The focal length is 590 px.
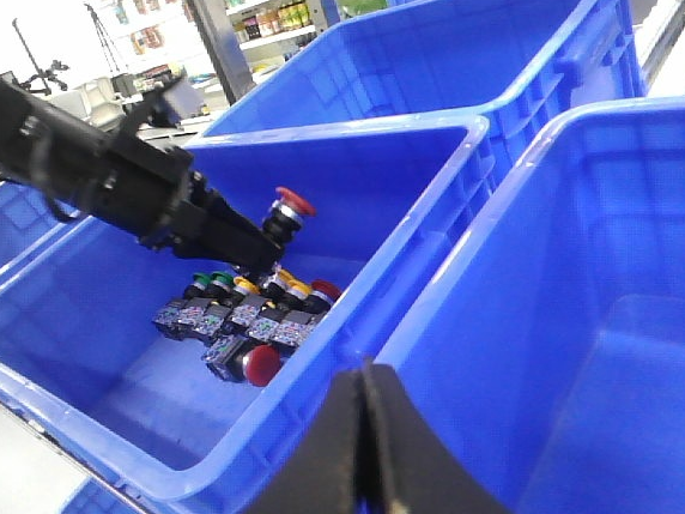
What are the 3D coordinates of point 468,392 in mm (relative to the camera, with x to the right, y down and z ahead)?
(67, 72, 314)

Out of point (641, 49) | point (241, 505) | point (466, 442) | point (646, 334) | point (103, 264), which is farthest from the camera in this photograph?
point (641, 49)

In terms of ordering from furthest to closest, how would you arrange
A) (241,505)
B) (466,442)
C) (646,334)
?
(646,334) → (466,442) → (241,505)

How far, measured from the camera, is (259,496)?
0.07m

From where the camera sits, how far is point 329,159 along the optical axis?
0.55 meters

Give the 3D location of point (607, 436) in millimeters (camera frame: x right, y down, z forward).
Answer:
(168, 113, 374)

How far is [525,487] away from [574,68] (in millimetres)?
336

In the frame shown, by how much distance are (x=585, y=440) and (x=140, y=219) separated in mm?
325

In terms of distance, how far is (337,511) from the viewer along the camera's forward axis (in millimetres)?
69

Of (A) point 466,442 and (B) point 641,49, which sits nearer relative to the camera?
(A) point 466,442

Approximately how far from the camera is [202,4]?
1281mm

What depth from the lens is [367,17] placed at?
0.82 meters

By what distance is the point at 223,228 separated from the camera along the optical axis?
424 mm

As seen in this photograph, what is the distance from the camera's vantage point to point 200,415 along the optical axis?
566mm

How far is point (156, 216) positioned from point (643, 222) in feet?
1.09

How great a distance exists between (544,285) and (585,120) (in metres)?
0.11

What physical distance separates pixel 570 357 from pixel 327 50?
1.987 ft

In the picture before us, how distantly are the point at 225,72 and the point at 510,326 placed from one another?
3.799ft

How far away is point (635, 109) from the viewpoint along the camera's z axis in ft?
1.17

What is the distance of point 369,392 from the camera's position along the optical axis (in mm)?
100

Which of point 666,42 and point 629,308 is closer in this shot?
point 629,308

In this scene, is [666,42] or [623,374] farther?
[666,42]

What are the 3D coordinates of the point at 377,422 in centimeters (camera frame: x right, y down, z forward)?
(0.5, 2.5, 9.1)
